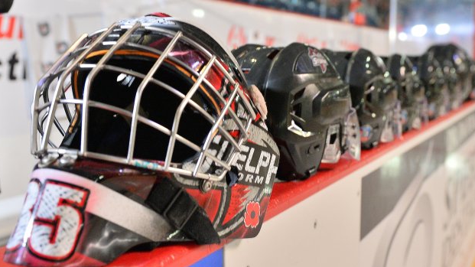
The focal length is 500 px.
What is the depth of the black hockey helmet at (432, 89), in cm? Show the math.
Edges: (423, 54), (441, 115)
True size ≈ 25.6 cm
Size in the image = √((441 - 423)² + (115 - 54)²) = 64 px
Distance from the camera = focal length × true size / size in the image = 500 × 25.6 / 64 = 200.0 cm
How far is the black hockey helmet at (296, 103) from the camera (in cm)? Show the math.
Edges: (256, 44), (305, 179)
True size ≈ 27.7 cm
Size in the image = √((305 - 256)² + (179 - 44)²) = 144 px
Distance from the camera = focal length × true size / size in the image = 500 × 27.7 / 144 = 96.2 cm
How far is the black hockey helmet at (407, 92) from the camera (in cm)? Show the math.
Edges: (398, 53), (418, 128)
True size ≈ 25.4 cm
Size in the image = √((418 - 398)² + (128 - 53)²) = 78 px
Distance from the camera = focal length × true size / size in the image = 500 × 25.4 / 78 = 162.8 cm
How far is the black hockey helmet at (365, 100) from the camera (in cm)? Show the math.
Edges: (352, 51), (389, 142)
True size ≈ 25.9 cm
Size in the image = √((389 - 352)² + (142 - 51)²) = 98 px
Distance from the camera = focal length × true size / size in the image = 500 × 25.9 / 98 = 132.1 cm
